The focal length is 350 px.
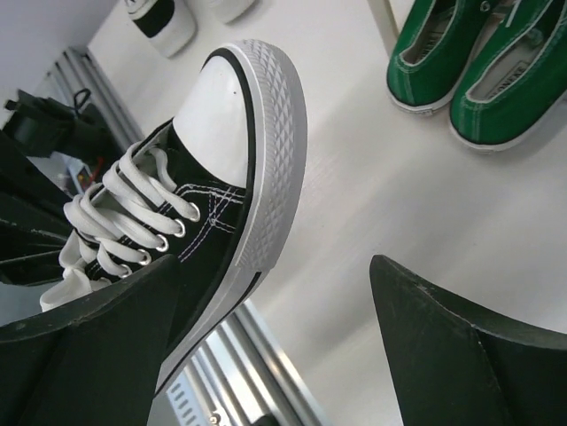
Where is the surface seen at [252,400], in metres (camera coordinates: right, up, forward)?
(-0.034, -0.206, 0.384)

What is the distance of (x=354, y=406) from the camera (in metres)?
0.332

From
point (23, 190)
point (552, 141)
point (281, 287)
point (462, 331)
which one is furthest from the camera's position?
point (281, 287)

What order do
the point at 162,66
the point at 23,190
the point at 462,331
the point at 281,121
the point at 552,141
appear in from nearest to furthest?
the point at 462,331, the point at 281,121, the point at 23,190, the point at 552,141, the point at 162,66

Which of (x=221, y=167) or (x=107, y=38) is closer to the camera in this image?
(x=221, y=167)

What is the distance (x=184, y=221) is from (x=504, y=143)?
0.823ft

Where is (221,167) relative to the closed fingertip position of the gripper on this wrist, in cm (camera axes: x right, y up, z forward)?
(-2.4, 4.2, 0.6)

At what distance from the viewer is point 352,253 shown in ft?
1.185

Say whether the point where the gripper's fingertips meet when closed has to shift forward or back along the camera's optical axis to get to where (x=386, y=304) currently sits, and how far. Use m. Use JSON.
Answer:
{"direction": "back", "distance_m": 0.021}

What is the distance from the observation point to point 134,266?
0.187 meters

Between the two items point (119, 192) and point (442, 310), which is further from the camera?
point (119, 192)

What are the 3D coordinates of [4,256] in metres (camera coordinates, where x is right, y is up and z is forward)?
(-0.171, -0.025, 0.211)

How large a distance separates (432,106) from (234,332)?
1.054 ft

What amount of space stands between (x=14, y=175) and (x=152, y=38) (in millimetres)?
415

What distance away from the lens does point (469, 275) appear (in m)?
0.307

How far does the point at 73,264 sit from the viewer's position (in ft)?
0.640

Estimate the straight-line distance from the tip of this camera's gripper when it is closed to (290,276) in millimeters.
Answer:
246

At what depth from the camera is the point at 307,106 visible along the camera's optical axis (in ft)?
1.381

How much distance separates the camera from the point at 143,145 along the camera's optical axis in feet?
0.593

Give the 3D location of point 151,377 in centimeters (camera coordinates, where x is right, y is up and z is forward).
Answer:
(-4.4, -5.5, 11.6)

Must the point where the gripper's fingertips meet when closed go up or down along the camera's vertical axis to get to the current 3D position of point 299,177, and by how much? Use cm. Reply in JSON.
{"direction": "up", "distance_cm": 3.8}

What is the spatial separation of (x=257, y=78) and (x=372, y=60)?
0.297m

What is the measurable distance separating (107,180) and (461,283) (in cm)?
29.3

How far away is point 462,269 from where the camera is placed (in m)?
0.311

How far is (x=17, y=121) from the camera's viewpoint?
46.5cm

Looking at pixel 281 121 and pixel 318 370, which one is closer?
pixel 281 121

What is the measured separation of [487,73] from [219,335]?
37.8 centimetres
